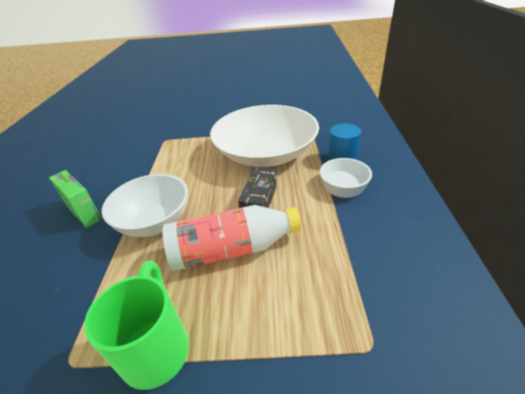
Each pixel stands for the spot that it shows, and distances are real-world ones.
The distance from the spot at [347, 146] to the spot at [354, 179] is 2.1 inches.
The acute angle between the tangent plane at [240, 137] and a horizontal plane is 36 degrees.
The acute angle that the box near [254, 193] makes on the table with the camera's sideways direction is 75 degrees.
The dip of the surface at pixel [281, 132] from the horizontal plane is 34 degrees.
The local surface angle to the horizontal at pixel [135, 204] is 46 degrees.
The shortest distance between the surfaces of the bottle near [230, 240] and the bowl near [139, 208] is 0.4 inches.
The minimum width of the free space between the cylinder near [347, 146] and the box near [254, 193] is 4.3 inches.
